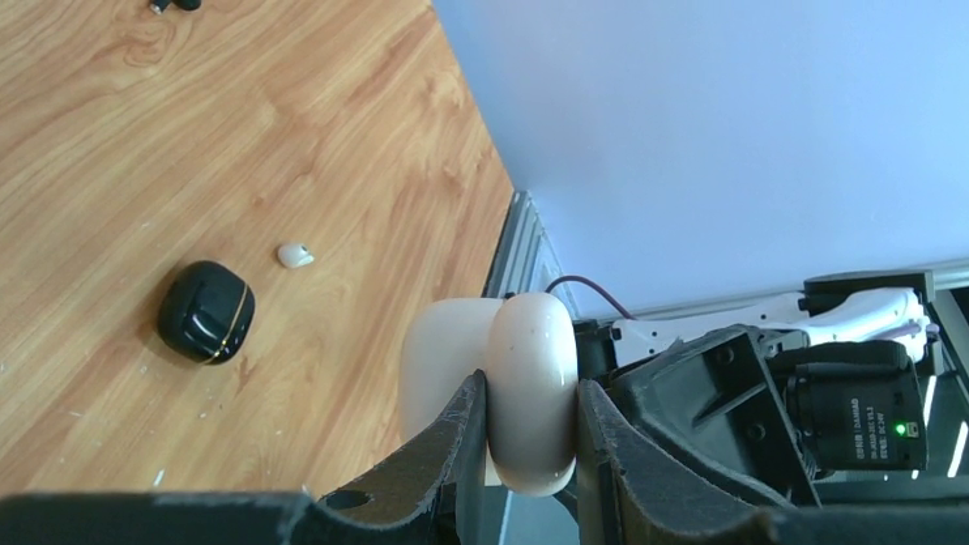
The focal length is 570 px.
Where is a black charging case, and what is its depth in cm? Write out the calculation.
Pixel: (205, 316)
Edge pixels: (185, 356), (228, 271)
Size in pixels = sqrt((228 - 185)**2 + (356 - 271)**2) = 95 px
Physical size ~ 5.1 cm
Depth = focal length * physical size / size in pixels = 570 * 5.1 / 95 = 30.6 cm
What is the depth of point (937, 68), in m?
0.67
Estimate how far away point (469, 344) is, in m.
0.15
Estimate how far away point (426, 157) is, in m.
0.58
